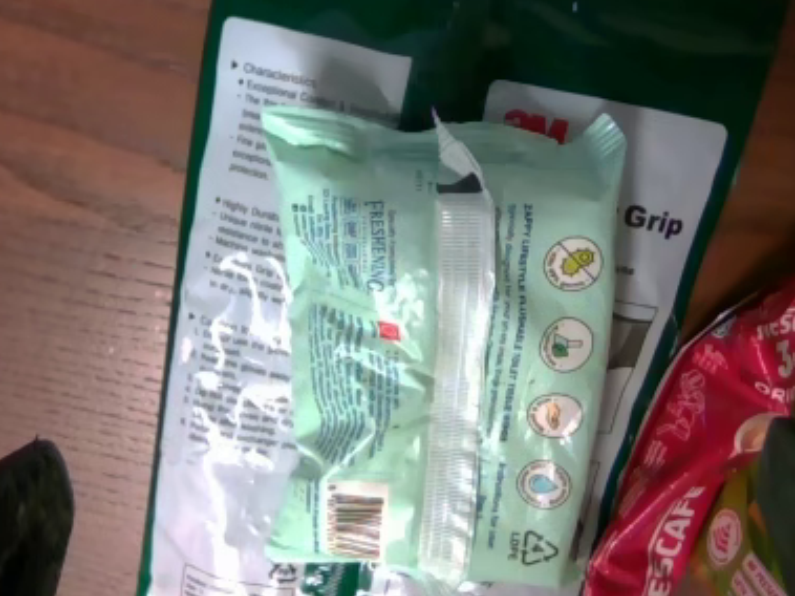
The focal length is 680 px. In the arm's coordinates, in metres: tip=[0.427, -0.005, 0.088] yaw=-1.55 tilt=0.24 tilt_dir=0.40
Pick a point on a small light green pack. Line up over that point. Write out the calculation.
Small light green pack: pixel (449, 221)
Spot straight below the gripper: (423, 343)
Gap right in the image ≈ 0.006 m
Gap up in the image ≈ 0.028 m
Image right, in the arm's axes = (cos(yaw), sin(yaw)) = (cos(-1.55), sin(-1.55)) = (0.021, -1.000)
Image up, in the arm's axes = (-sin(yaw), cos(yaw)) = (1.000, 0.021)
Move = gap right × image right + gap up × image up = 0.006 × (0.021, -1.000) + 0.028 × (1.000, 0.021) = (0.028, -0.005) m
Goal = tip + move = (0.427, -0.005) + (0.028, -0.005) = (0.455, -0.010) m
Distance to move = √(0.028² + (-0.005)²) = 0.028 m
Lined up before the move (within 0.02 m)? 0.028 ≥ 0.02, so no
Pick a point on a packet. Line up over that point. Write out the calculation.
Packet: pixel (728, 389)
Spot straight below the gripper: (423, 343)
Gap right in the image ≈ 0.077 m
Gap up in the image ≈ -0.018 m
Image right, in the arm's axes = (cos(yaw), sin(yaw)) = (cos(-1.55), sin(-1.55)) = (0.021, -1.000)
Image up, in the arm's axes = (-sin(yaw), cos(yaw)) = (1.000, 0.021)
Move = gap right × image right + gap up × image up = 0.077 × (0.021, -1.000) + (-0.018) × (1.000, 0.021) = (-0.016, -0.077) m
Goal = tip + move = (0.427, -0.005) + (-0.016, -0.077) = (0.411, -0.082) m
Distance to move = √((-0.016)² + (-0.077)²) = 0.079 m
Lined up before the move (within 0.02 m)? 0.079 ≥ 0.02, so no
